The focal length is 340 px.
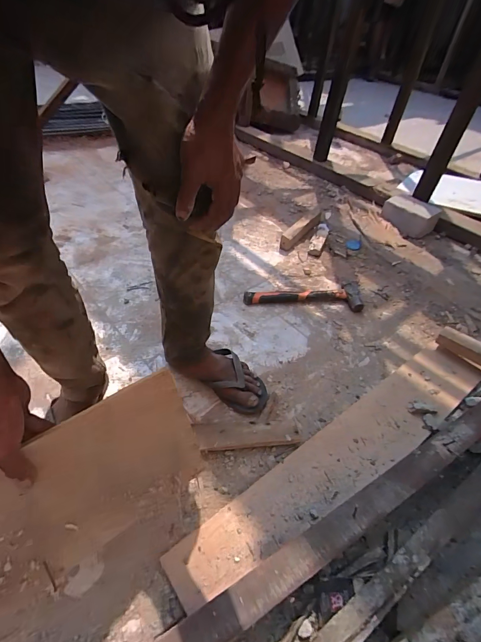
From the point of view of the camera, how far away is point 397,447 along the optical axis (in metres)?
0.71

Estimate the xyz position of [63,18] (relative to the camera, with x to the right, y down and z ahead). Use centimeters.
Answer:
(-17.8, -30.3, 33.7)

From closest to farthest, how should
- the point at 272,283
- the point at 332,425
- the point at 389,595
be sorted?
1. the point at 389,595
2. the point at 332,425
3. the point at 272,283

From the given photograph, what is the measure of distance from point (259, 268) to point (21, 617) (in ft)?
3.21

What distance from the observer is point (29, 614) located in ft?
1.58

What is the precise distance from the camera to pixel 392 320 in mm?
1020

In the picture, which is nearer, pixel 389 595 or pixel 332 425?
pixel 389 595

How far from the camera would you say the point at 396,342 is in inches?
38.20

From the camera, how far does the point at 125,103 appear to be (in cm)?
38.9

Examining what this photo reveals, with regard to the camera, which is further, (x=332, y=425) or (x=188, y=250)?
(x=332, y=425)

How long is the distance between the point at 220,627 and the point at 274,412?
386mm

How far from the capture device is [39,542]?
43.8 centimetres

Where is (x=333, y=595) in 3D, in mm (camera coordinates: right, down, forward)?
(143, 421, 521)

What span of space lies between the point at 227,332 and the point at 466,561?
670 mm

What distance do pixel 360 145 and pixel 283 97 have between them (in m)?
0.61

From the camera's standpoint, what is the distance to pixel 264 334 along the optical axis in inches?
37.07

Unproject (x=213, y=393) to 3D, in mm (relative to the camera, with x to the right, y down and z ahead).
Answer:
(-61, 167, 780)

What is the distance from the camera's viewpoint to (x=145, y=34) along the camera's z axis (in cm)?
36.1

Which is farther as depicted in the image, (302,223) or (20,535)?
(302,223)

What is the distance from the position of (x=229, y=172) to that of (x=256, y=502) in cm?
55.0

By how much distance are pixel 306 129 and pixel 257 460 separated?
206.8 cm

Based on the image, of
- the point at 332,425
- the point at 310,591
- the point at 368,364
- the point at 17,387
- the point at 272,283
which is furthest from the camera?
the point at 272,283

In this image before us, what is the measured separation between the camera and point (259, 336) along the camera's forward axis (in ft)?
3.07
